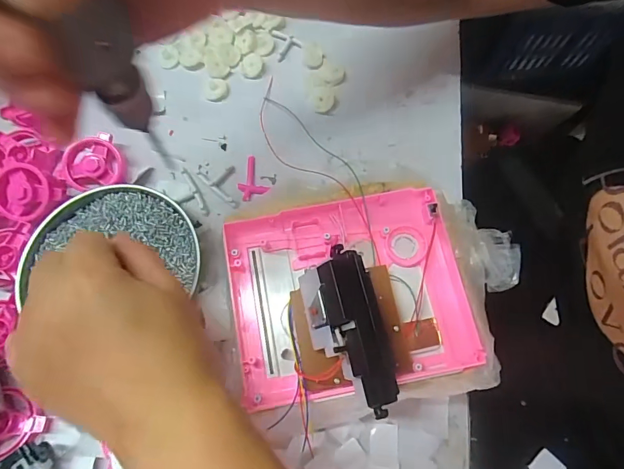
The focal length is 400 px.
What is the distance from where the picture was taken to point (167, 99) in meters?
0.384

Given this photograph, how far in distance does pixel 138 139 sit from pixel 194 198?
3.21 inches

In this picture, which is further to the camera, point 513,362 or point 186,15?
point 513,362

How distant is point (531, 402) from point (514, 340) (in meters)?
0.056

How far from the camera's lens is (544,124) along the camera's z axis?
100.3cm

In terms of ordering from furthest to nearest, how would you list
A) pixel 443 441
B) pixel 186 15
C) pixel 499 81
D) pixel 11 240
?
pixel 499 81, pixel 11 240, pixel 443 441, pixel 186 15

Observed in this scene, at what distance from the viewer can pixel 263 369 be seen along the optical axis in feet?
0.927

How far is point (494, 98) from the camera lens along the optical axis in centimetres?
98.5

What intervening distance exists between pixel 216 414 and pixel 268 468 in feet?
0.110

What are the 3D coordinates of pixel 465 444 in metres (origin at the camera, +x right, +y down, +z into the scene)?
(0.112, 0.153, 0.295)

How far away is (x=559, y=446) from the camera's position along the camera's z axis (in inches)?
13.96

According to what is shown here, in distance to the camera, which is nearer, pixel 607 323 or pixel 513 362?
pixel 607 323

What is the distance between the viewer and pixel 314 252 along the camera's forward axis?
0.307 m

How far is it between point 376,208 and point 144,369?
200 mm

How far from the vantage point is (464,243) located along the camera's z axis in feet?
1.003

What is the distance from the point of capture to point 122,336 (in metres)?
0.189

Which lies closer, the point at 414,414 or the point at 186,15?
the point at 186,15

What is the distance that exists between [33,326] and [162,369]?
0.206 ft

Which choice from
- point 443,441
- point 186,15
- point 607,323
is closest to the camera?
point 186,15

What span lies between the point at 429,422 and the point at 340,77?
31.1cm

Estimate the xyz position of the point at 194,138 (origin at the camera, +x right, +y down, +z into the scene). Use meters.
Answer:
(-0.108, -0.088, 0.373)

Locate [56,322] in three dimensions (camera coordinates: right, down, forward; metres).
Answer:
(-0.118, 0.041, 0.186)

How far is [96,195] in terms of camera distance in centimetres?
33.5
